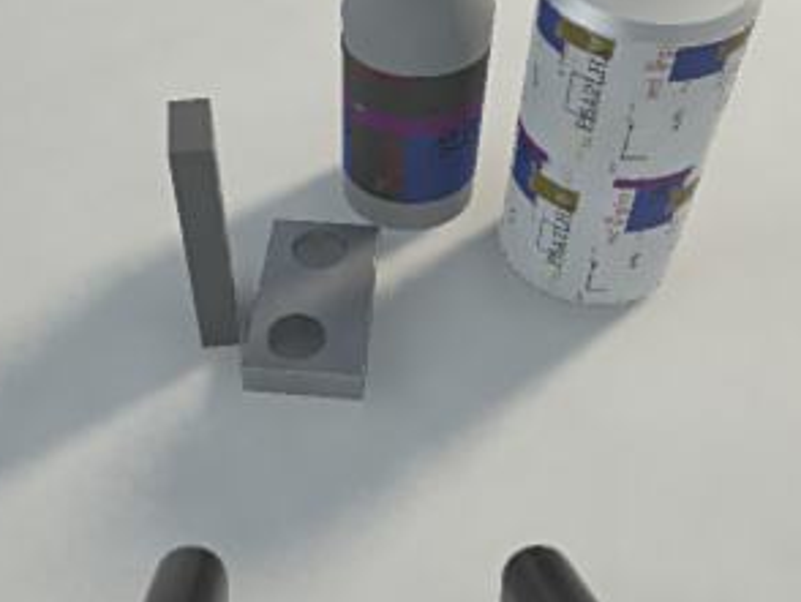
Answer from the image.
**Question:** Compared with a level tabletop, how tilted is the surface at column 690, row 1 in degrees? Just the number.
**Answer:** 0

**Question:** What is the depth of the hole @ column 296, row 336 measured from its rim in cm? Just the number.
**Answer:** 1.2

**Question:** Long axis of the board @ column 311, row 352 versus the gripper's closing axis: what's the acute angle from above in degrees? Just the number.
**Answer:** 83

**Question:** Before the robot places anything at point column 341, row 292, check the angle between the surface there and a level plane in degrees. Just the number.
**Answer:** 0

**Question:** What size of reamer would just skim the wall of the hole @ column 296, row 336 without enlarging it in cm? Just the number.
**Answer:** 2.1

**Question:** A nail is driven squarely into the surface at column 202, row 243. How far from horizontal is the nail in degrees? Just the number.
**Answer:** 0

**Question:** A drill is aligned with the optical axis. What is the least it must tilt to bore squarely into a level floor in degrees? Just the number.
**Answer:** 41

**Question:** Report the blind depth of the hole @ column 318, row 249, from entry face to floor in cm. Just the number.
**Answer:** 0.4

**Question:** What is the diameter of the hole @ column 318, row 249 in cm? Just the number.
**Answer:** 2.1

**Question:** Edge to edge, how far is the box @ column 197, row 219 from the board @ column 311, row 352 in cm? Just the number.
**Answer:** 0.5

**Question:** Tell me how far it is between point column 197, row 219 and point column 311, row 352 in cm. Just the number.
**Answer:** 7.3

